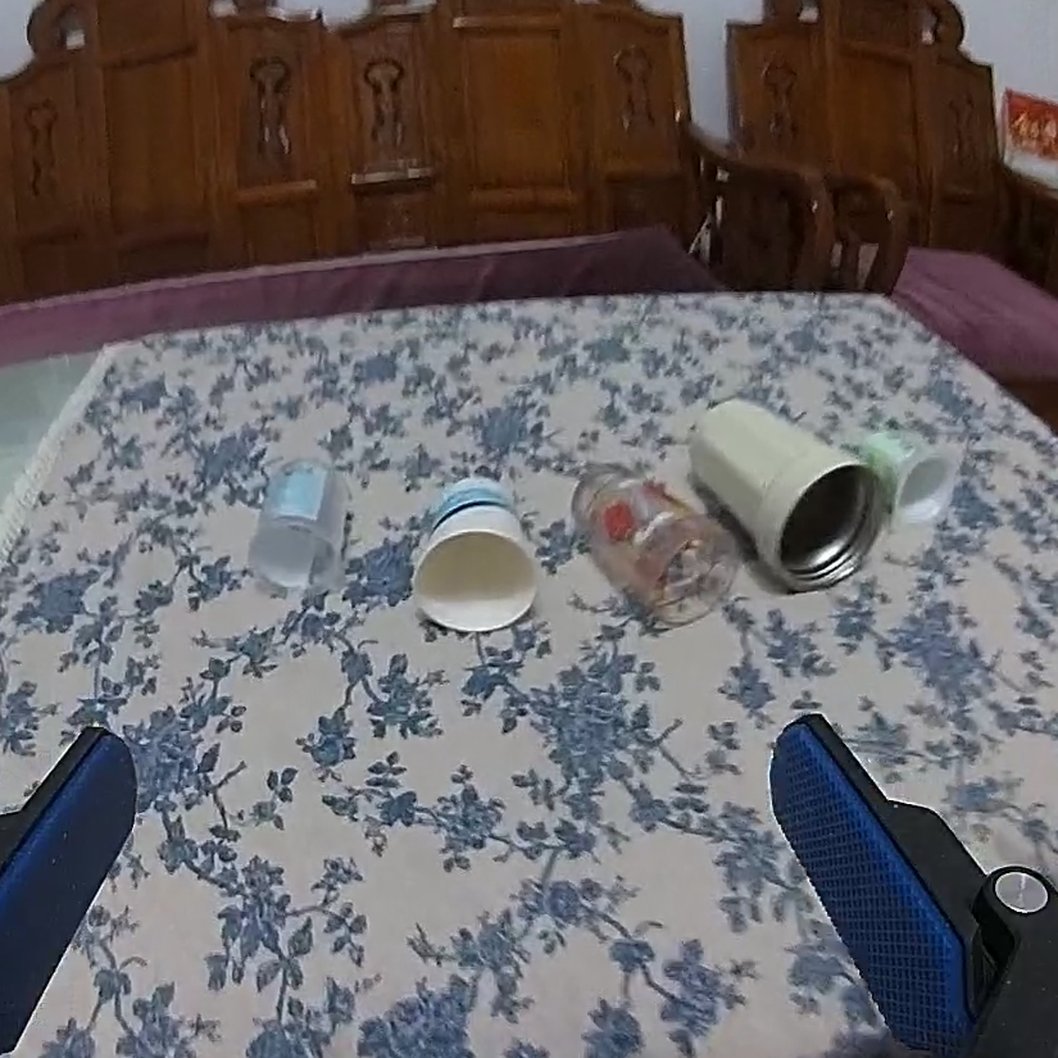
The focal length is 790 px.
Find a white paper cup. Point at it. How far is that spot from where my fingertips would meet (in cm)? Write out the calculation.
Where the fingertips would meet: at (455, 711), depth: about 13.1 cm
White paper cup: at (475, 563), depth: about 45.0 cm
Ahead = object depth - fingertip depth = 45.0 - 13.1 = 31.9 cm
Right of the fingertips: about 1.1 cm
Down from the fingertips: about -0.2 cm
Distance = sqrt(ahead^2 + right^2 + down^2) = sqrt(31.9^2 + 1.1^2 + (-0.2)^2) = 31.9 cm
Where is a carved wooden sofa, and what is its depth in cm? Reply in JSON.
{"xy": [330, 148], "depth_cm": 138.7}
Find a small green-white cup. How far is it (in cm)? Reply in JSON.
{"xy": [908, 470], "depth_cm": 49.9}
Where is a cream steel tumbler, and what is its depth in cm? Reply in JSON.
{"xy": [785, 491], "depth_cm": 44.3}
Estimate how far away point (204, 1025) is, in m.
0.270
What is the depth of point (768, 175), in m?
1.052
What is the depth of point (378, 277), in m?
1.310
